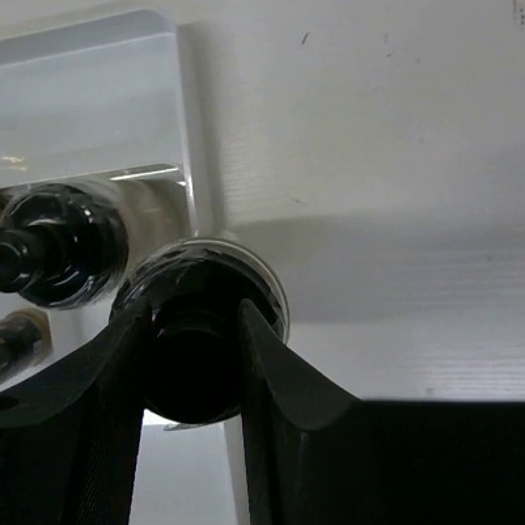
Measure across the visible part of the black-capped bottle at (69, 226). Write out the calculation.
Actual size ≈ 5.6 cm
Edges: (45, 184), (107, 291)
Size in the image = √((107 - 45)² + (291 - 184)²) = 124 px
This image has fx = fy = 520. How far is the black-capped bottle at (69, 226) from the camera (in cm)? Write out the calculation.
Distance from the camera = focal length × actual size / size in the image = 520 × 5.6 / 124 = 23.5 cm
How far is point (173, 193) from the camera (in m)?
0.331
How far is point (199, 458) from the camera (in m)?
0.345
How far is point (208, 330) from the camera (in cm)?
13.4
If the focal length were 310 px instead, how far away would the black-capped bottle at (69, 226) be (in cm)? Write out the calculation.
Distance from the camera = focal length × actual size / size in the image = 310 × 5.6 / 124 = 14.0 cm
